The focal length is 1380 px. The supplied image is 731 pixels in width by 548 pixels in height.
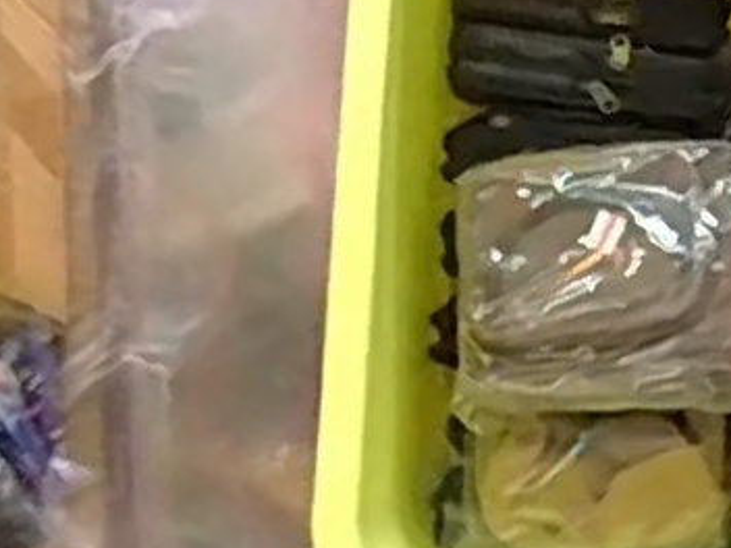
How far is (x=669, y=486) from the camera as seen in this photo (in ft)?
2.547

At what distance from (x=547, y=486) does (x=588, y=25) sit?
0.293m

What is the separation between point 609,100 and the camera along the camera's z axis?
86.6cm

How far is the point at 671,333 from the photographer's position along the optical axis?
29.44 inches

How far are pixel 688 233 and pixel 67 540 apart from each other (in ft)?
1.187

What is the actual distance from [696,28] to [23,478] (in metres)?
0.487

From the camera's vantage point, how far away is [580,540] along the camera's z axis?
0.778m

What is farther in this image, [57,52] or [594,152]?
[594,152]

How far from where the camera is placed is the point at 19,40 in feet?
2.237

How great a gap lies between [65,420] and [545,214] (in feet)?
0.926

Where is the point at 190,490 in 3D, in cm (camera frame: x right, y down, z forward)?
(-14.4, 18.1, 121.8)

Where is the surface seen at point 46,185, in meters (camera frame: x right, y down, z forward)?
(-0.149, -0.043, 0.683)

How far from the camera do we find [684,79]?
0.855m

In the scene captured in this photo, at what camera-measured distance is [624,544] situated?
775mm

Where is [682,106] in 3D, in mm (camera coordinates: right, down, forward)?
(201, -106, 858)

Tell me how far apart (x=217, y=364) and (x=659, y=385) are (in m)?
0.575

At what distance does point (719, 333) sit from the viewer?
74.4 centimetres

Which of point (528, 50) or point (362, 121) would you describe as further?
point (528, 50)

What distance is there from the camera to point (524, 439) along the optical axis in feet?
2.588

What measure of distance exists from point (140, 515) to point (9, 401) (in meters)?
0.098
